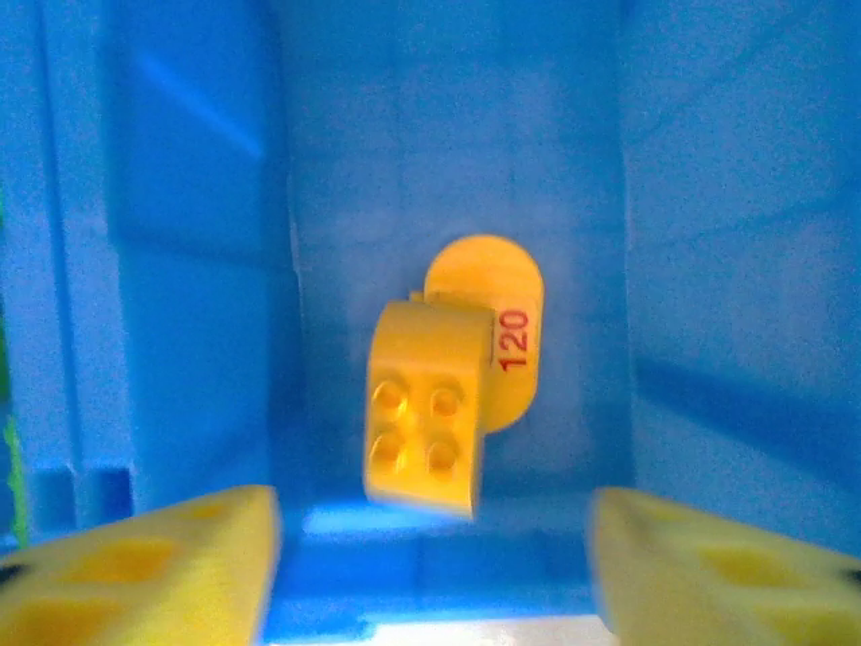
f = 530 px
What's the sideways direction that gets the gripper in line with the blue tray at (700, 271)?
[A] right
[B] left
A
To reach the yellow brick at (423, 404), which way would the blue tray at (700, 271) need to slide across the image, right or left?
[A] right
[B] left
B
Picture-wise, is the yellow brick at (423, 404) up or down from the blue tray at (700, 271)?
[A] down
[B] up
A
